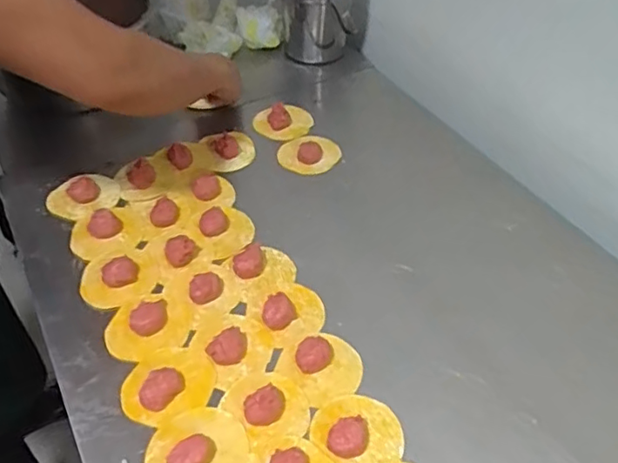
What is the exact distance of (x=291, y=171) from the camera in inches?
30.94

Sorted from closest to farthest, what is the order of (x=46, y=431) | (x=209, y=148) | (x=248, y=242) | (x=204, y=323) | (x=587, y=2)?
(x=204, y=323) < (x=248, y=242) < (x=209, y=148) < (x=587, y=2) < (x=46, y=431)

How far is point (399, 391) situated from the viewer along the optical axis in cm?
55.7

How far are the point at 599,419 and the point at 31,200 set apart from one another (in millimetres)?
669

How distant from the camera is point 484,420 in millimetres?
533

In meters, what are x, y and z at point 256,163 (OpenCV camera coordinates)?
(-0.072, -0.093, 0.797)

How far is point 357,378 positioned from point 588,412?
21.4 cm

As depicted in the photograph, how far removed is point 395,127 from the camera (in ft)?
3.122

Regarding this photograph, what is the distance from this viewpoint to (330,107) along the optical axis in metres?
0.992

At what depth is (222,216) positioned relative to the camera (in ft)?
2.301

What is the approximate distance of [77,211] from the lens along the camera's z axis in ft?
2.369

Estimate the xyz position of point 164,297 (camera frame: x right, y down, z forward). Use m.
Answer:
(-0.155, 0.070, 0.626)

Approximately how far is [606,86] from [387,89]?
1.898ft

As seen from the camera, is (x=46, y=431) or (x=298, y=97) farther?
(x=46, y=431)

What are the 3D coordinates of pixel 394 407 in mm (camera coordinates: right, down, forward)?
(80, 165, 547)

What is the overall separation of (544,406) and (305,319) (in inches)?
9.54

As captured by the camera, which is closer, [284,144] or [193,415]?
[193,415]

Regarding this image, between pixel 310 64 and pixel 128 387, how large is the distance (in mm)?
615

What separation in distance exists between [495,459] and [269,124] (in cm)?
51.8

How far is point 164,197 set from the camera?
0.709m

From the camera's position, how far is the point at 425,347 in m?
0.588

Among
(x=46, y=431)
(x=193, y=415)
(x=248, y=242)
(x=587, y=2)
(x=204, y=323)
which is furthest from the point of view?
(x=46, y=431)

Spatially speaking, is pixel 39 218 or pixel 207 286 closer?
pixel 207 286
